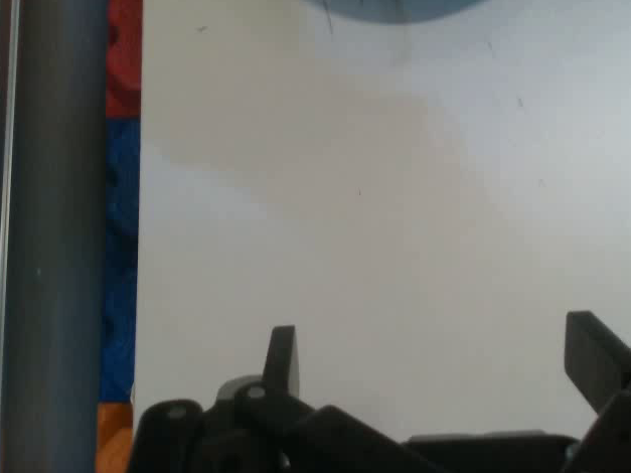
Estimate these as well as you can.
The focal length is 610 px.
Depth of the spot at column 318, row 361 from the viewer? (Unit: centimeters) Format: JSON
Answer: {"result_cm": 38.0}
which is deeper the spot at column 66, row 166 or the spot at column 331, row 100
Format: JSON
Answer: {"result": "spot at column 66, row 166"}
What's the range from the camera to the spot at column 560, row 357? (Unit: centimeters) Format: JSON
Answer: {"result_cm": 37.0}
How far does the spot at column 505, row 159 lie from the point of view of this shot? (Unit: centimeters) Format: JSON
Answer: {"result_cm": 38.2}
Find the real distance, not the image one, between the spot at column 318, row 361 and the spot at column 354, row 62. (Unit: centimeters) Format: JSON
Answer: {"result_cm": 19.2}
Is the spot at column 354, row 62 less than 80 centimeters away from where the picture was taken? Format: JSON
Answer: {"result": true}
